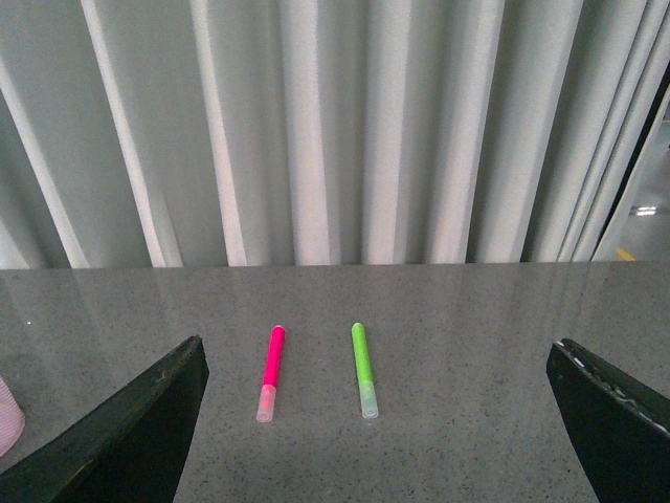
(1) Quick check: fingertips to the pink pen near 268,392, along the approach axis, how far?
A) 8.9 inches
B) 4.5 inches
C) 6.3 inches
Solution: A
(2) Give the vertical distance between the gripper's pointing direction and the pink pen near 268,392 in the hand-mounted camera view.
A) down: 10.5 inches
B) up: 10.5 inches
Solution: A
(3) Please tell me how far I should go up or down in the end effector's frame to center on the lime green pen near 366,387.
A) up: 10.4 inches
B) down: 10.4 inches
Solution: B
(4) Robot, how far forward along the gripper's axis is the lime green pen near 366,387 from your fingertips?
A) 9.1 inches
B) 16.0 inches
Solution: A
